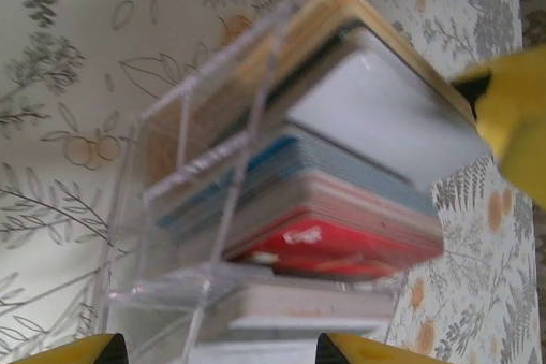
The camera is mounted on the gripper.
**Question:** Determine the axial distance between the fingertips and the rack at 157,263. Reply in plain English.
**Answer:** The axial distance from the jaws to the rack at 157,263 is 4.6 cm.

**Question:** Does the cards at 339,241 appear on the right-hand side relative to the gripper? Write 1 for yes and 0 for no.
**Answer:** 1

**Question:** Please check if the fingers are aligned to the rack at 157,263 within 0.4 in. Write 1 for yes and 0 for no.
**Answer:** 0

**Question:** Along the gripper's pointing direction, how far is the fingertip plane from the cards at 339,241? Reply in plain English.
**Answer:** The forward offset of the cards at 339,241 from the gripper's fingertips along the approach axis is 3.3 cm.

